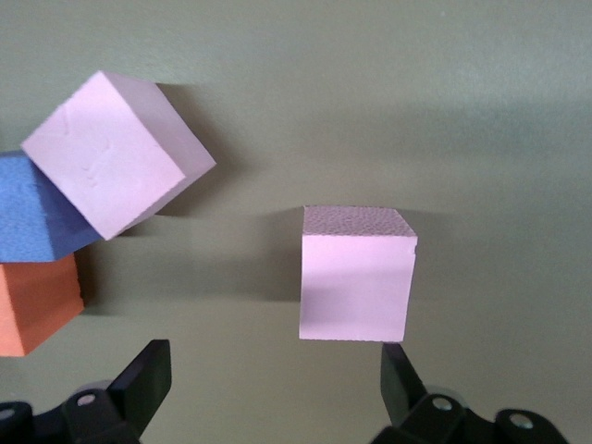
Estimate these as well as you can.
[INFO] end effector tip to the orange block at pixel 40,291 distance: 174 millimetres
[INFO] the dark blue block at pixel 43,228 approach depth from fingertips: 35 millimetres
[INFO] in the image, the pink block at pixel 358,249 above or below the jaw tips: above
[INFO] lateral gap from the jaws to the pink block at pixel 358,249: 41 millimetres right
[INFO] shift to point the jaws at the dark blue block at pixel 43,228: 129 millimetres left; 58 millimetres up
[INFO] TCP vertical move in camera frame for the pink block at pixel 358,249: up
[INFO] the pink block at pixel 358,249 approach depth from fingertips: 28 millimetres
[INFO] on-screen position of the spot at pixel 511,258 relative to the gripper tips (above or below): above
